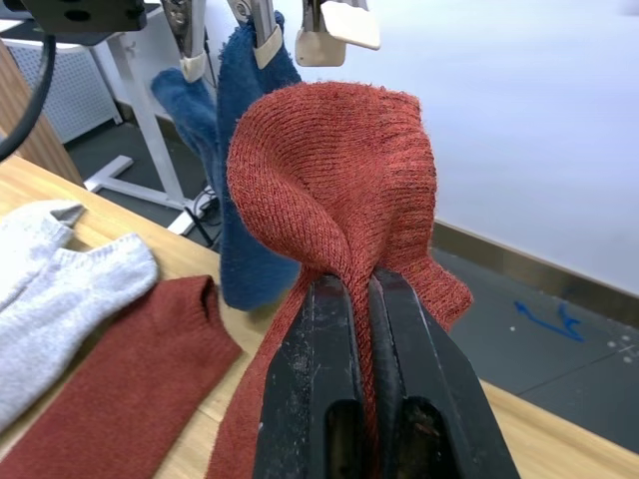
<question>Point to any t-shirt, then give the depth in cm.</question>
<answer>I don't see any t-shirt in this image.</answer>
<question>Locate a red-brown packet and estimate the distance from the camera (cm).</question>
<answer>This image doesn't seem to have a red-brown packet in it.</answer>
<question>Can the camera see the red sock right now?</question>
<answer>yes</answer>
